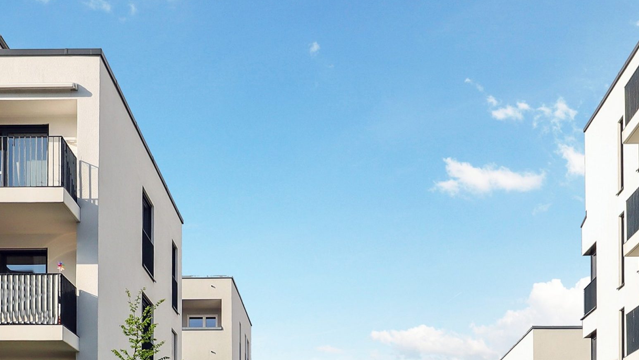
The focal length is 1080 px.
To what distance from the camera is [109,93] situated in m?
23.1

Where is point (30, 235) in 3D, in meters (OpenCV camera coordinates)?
(-6.13, 1.18, 22.71)

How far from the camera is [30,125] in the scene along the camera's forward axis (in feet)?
75.0

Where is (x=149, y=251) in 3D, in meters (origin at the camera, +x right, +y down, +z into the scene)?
(-4.40, 1.86, 27.77)

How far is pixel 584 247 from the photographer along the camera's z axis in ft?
119

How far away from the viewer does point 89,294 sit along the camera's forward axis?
21.6m

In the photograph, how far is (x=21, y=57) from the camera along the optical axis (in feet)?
73.1

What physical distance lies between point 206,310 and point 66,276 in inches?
1024

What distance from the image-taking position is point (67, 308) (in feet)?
68.4

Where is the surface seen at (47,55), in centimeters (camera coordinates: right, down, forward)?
(-558, -253, 2229)

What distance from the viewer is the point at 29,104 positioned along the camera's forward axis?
72.6 feet

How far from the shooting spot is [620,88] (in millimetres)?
30223

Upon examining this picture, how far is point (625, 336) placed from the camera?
2809 cm
